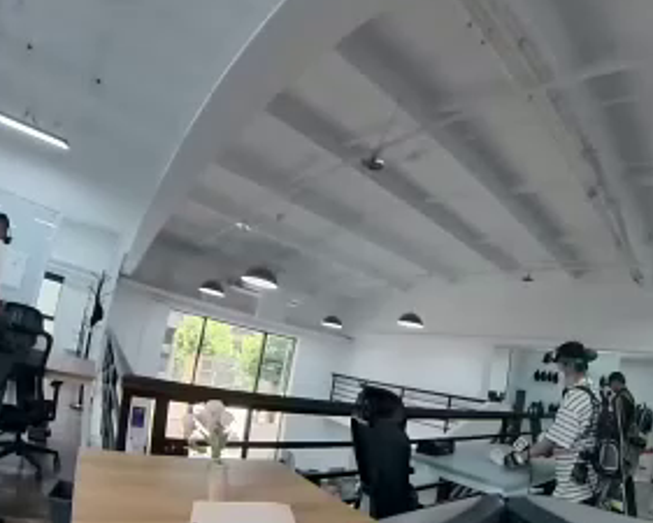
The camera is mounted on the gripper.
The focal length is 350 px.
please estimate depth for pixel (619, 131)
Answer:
222.3 centimeters
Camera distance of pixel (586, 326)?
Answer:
469.3 centimeters
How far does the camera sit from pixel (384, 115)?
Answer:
370.0 centimeters
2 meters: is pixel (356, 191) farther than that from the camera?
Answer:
yes
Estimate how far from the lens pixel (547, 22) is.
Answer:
181.9 centimeters
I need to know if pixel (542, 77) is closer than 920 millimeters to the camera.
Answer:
no
